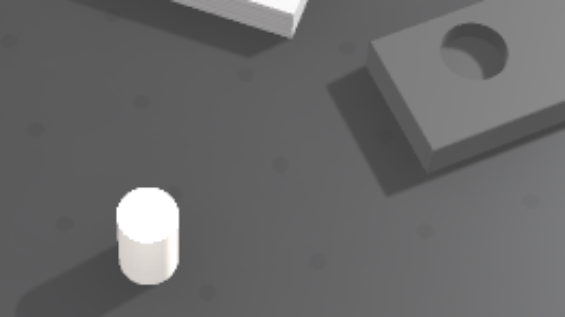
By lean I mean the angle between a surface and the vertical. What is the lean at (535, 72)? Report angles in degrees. 90
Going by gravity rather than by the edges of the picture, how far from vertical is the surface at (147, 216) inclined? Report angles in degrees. 90
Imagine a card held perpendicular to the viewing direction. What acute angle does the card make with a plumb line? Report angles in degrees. 60
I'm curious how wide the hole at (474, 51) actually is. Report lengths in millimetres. 28
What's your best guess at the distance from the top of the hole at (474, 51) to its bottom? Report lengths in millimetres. 10
